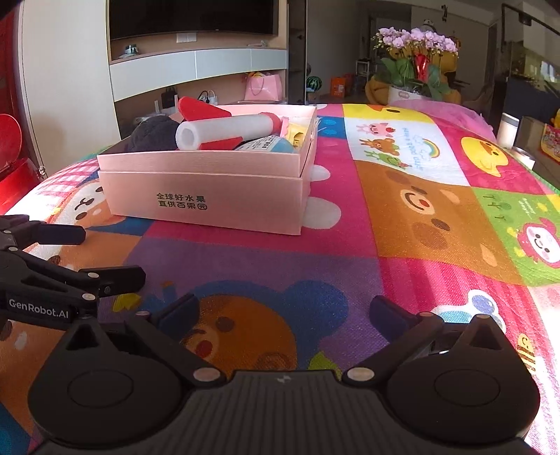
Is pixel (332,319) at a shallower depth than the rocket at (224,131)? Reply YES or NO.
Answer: YES.
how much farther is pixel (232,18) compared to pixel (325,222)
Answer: 1.183 meters.
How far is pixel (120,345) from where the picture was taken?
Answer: 0.073 meters.
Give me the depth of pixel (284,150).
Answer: 0.223 meters.
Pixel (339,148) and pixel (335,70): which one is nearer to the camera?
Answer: Pixel (339,148).
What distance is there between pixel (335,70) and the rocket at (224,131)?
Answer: 4.603 meters.
